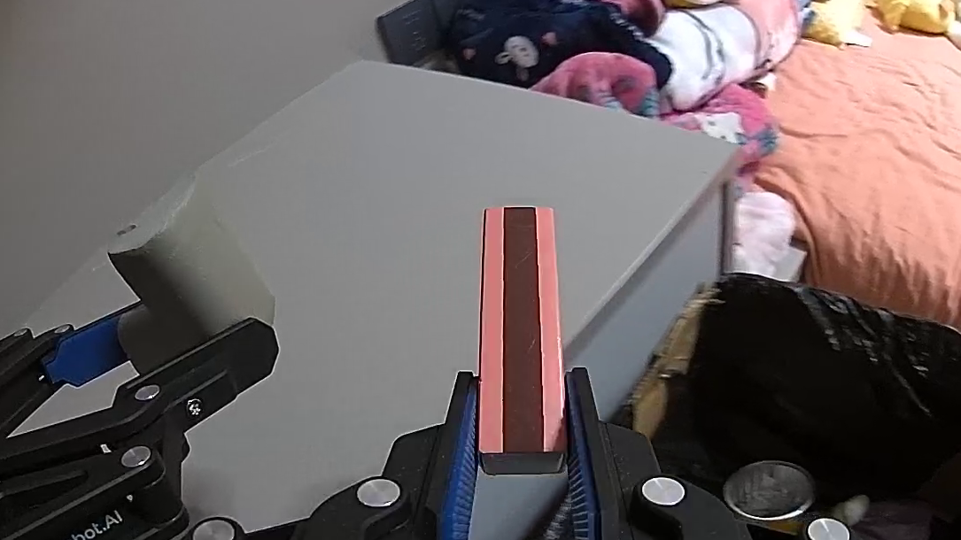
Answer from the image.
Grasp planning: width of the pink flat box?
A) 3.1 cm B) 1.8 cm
B) 1.8 cm
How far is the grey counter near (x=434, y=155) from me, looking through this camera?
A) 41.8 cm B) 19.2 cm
A) 41.8 cm
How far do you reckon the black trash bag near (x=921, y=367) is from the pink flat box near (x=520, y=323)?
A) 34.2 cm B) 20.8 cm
A) 34.2 cm
